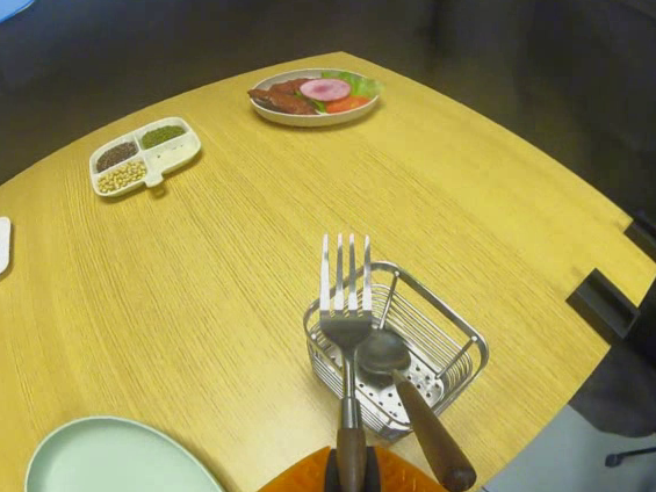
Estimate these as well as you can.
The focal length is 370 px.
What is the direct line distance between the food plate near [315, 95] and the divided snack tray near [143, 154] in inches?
11.0 inches
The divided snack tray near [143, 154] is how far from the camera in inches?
Estimated at 18.5 inches.
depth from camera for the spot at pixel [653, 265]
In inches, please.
Roughly 14.3 inches from the viewpoint.
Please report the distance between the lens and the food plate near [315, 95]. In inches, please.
It's about 21.8 inches away.
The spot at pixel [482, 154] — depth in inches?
I'd estimate 19.6 inches.
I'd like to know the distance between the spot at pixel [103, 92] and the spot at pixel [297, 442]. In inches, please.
roughly 27.4 inches
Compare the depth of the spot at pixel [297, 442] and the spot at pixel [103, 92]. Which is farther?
The spot at pixel [103, 92] lies farther out.
